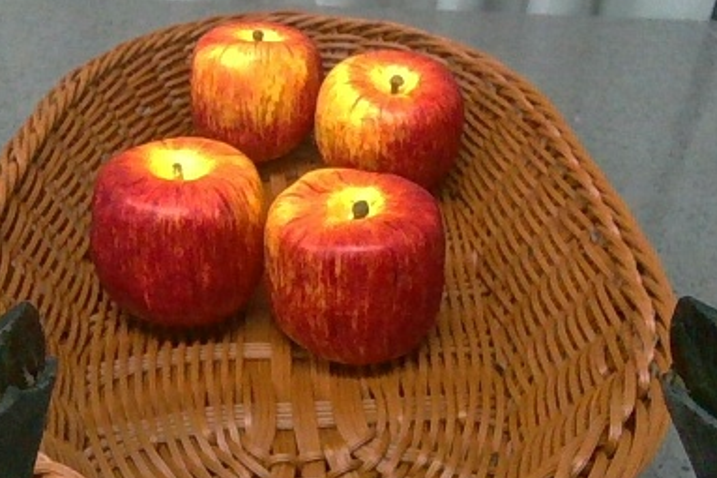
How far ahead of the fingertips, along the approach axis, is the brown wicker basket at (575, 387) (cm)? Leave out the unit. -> 8.9
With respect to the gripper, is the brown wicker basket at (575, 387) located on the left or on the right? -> right
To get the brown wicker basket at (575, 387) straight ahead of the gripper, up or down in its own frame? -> down
